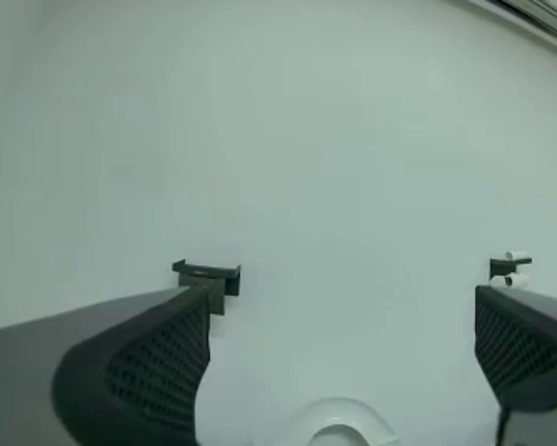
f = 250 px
Input: From the viewpoint of this shot, is the surface at (434, 45) under 170 cm away?
Output: yes
Input: Checking: how far is the surface at (314, 349) from the surface at (154, 271) in cm? Digits only.
Output: 56.1
Input: The surface at (449, 139) — depth in cm? Digits only.
Output: 79.8
